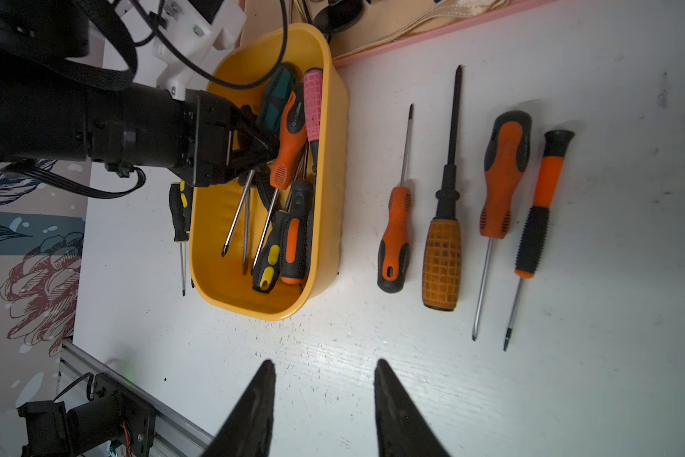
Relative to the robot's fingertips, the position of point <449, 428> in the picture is lower.
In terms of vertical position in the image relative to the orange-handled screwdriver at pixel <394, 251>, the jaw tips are further down.
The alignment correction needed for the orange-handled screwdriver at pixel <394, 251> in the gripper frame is 5.9 cm to the right and 2.2 cm down.
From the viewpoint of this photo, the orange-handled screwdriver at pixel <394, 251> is 20.7 cm away.
